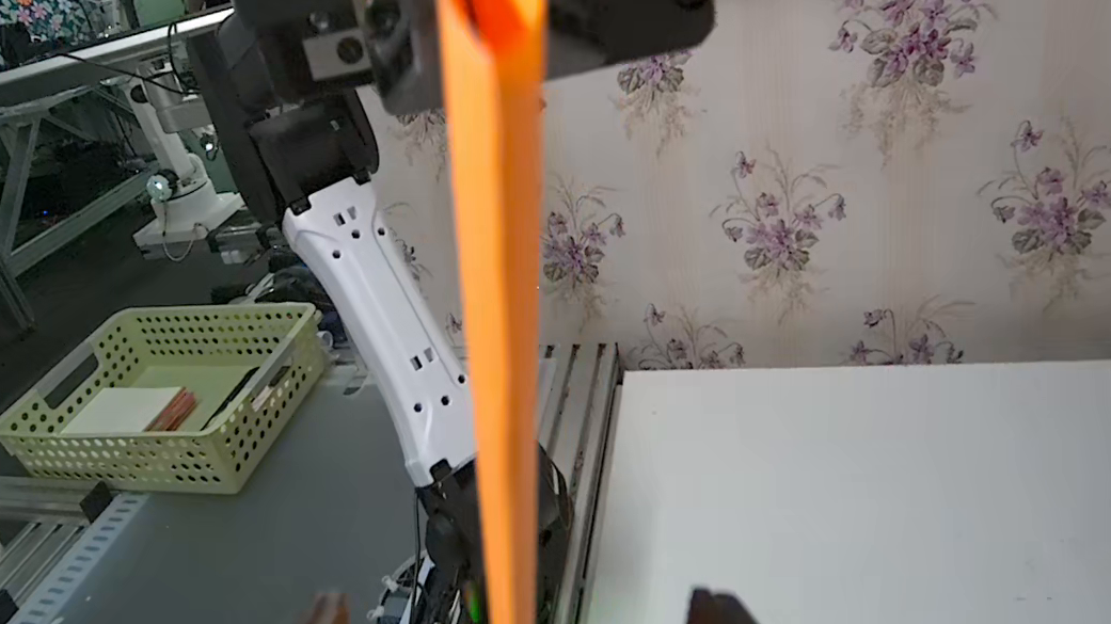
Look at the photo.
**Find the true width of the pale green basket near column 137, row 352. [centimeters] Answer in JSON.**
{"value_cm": 32.1}

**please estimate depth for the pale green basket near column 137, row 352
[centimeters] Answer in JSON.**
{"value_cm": 92.8}

